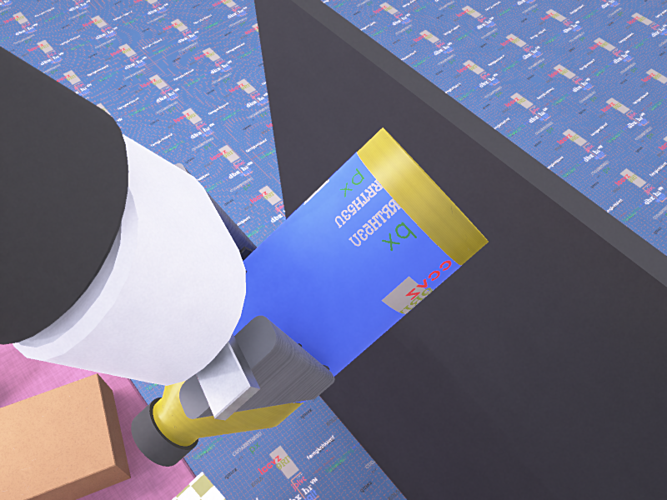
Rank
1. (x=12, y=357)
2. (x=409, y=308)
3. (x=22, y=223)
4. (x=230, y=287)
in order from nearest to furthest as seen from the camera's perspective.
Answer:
(x=22, y=223) → (x=230, y=287) → (x=409, y=308) → (x=12, y=357)

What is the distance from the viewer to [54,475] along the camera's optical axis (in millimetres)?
538

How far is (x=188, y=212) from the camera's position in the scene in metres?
0.197

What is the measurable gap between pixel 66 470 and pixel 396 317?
0.413m

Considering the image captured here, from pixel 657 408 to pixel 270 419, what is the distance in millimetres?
339

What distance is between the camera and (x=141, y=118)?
1978 millimetres

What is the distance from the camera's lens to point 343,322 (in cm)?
24.9

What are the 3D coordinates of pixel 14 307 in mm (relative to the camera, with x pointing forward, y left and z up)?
(153, 78, -14)

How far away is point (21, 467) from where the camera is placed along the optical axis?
1.779 ft

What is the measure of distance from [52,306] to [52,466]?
1.497 feet

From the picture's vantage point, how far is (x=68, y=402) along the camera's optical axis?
0.574 meters

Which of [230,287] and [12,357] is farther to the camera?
[12,357]

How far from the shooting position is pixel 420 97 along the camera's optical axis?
492 millimetres

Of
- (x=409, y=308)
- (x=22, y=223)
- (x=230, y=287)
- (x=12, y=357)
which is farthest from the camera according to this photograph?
(x=12, y=357)

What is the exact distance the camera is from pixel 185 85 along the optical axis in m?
2.059

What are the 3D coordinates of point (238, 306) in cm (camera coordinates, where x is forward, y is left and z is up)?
(19.8, 3.0, -1.8)

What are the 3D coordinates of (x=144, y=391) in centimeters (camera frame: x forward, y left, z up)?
(147.6, 44.6, -33.4)

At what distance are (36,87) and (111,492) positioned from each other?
0.515 m

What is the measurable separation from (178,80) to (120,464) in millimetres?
1723

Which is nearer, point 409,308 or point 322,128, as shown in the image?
point 409,308

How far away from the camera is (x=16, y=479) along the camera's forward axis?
0.537m

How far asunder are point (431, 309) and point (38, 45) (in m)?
2.037

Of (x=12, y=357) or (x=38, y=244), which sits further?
(x=12, y=357)
